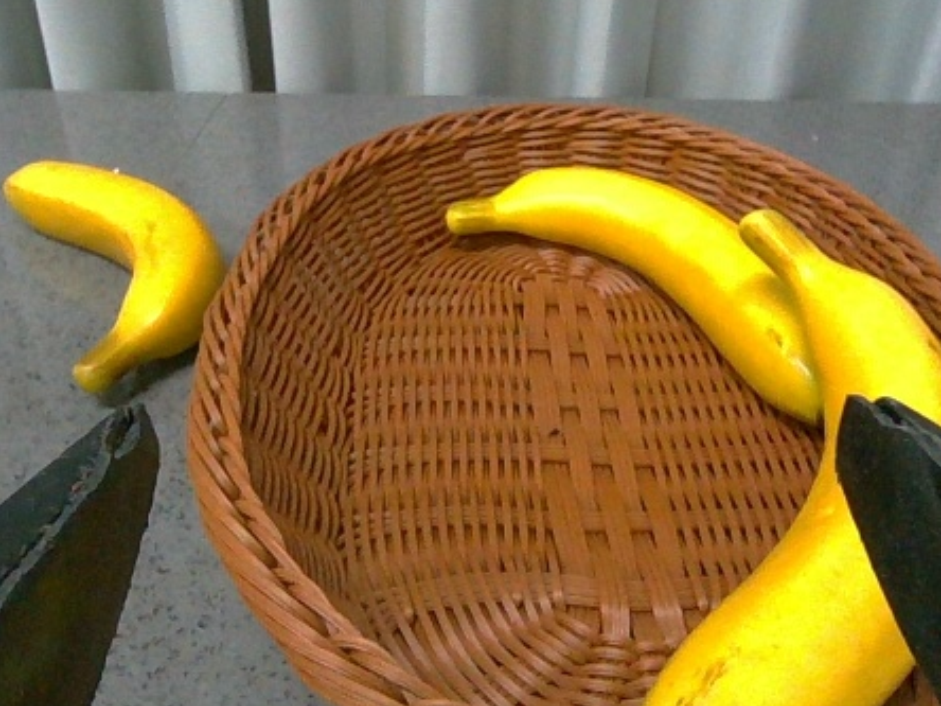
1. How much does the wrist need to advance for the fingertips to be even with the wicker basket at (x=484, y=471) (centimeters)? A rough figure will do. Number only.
14
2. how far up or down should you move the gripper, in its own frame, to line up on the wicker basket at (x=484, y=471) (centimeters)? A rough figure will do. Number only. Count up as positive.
-15
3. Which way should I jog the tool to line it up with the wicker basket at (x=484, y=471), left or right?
right
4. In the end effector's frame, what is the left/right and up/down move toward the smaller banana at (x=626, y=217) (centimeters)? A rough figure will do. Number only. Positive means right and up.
9, -11
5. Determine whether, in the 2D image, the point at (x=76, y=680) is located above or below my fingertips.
below
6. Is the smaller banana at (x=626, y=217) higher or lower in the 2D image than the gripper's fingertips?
higher
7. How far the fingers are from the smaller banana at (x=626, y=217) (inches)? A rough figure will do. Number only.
12
